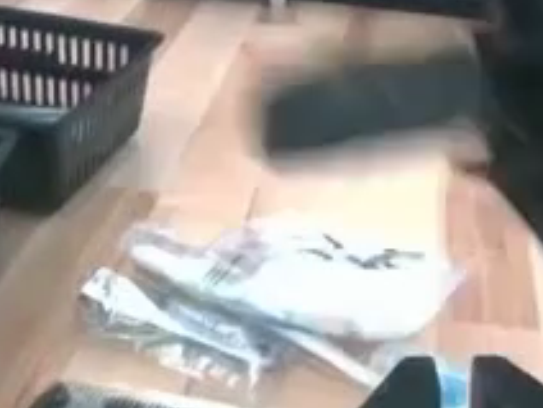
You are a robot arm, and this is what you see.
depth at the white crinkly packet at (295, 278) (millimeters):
351
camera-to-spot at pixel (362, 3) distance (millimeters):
656
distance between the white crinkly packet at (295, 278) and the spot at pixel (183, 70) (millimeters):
231
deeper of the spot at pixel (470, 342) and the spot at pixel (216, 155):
spot at pixel (216, 155)
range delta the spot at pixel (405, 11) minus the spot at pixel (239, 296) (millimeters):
316
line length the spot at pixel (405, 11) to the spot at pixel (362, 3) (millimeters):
35
